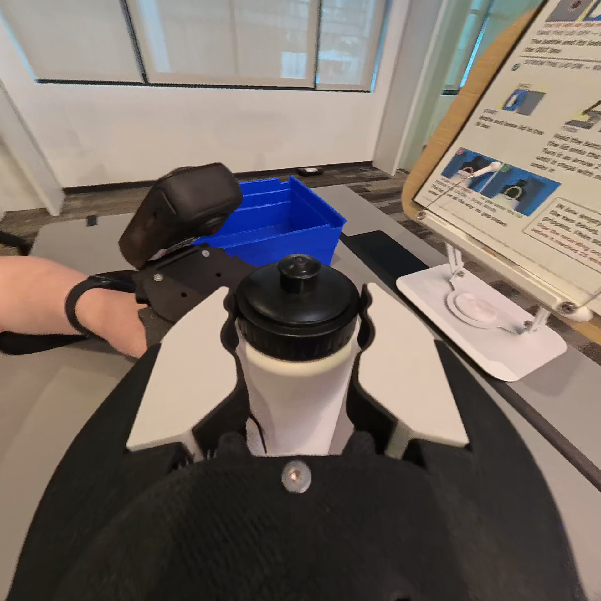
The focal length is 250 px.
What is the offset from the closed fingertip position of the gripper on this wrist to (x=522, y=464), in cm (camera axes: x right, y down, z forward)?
(5.1, 4.3, -8.9)

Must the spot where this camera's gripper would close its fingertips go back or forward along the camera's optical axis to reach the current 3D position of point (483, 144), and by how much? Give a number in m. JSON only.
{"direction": "forward", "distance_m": 0.162}

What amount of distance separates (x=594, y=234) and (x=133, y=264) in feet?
1.299

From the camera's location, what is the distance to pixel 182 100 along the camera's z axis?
2166 millimetres

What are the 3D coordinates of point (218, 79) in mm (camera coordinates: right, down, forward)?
(-725, -1954, 2224)

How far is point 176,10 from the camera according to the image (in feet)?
6.181

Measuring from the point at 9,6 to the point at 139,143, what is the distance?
34.79 inches

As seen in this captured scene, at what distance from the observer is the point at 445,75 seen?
8.544 ft

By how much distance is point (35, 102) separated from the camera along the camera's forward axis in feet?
5.992

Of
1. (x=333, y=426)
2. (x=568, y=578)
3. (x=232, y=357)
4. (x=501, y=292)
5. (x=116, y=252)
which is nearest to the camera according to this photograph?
(x=568, y=578)

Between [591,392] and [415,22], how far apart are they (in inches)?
139.21

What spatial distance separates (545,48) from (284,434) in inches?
17.63

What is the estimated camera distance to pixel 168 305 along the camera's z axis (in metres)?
0.170

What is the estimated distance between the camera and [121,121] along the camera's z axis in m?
2.085

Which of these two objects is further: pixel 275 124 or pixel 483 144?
pixel 275 124

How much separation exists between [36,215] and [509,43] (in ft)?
9.386

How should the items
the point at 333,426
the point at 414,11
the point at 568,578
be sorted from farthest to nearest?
the point at 414,11, the point at 333,426, the point at 568,578

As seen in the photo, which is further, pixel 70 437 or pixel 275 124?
pixel 275 124

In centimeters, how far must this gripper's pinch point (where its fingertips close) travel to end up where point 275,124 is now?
305.2

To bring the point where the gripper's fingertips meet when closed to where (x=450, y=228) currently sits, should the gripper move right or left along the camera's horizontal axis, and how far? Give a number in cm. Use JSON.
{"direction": "right", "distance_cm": 19.4}

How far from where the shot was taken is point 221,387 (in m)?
0.073

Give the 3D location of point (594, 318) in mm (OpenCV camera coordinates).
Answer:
(270, 17, 232)

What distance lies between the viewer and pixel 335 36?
239.1cm

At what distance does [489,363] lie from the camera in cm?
34.9

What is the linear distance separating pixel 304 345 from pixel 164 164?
2932 millimetres

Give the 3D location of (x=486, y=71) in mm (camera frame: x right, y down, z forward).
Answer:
(225, -276, 305)

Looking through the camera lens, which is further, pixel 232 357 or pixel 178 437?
pixel 232 357
